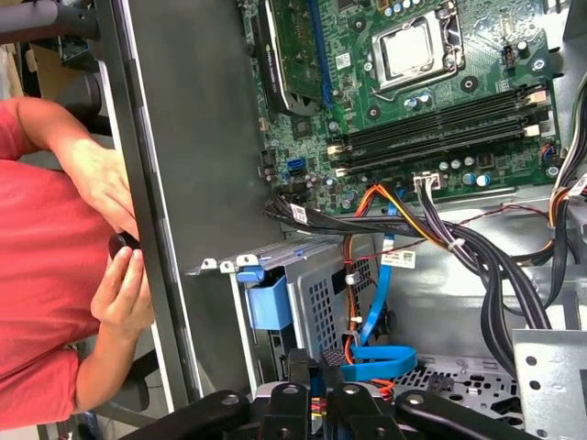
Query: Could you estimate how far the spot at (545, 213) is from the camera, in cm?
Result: 25.7 centimetres
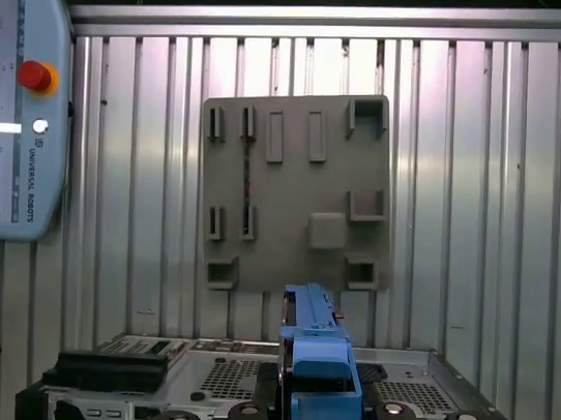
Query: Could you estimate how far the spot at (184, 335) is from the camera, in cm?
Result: 46.6 centimetres
